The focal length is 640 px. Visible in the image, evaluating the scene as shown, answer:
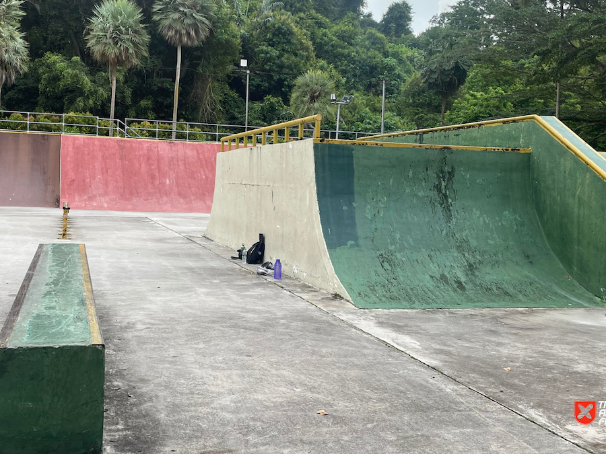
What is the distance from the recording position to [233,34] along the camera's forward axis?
52.9 meters

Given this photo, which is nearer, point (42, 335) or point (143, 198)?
point (42, 335)

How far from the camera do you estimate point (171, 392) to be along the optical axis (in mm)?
4172

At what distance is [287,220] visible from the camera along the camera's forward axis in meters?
9.96

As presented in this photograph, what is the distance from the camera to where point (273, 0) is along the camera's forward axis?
7442 centimetres

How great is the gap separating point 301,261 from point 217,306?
237 cm

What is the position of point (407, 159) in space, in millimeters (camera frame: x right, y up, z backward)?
(1505, 971, -9268)

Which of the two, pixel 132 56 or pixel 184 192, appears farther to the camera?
pixel 132 56

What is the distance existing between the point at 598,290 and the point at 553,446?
5444 mm

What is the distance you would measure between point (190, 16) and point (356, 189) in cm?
3786

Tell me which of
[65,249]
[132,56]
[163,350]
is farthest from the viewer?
[132,56]

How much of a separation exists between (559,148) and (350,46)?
7115cm

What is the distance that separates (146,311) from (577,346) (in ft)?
13.9

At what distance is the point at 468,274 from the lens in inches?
338

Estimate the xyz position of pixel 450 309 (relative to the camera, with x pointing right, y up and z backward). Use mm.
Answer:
(1727, -962, -7555)

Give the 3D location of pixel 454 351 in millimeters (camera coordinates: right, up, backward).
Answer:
(1301, -1070, -5542)

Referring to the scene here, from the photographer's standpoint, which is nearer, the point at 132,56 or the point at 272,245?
the point at 272,245

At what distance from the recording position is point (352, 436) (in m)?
3.59

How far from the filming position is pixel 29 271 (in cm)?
566

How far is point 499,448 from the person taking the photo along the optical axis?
11.5ft

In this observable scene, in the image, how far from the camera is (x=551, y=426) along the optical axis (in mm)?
3861

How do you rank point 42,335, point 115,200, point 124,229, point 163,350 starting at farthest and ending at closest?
1. point 115,200
2. point 124,229
3. point 163,350
4. point 42,335

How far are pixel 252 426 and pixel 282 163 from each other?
6.96m
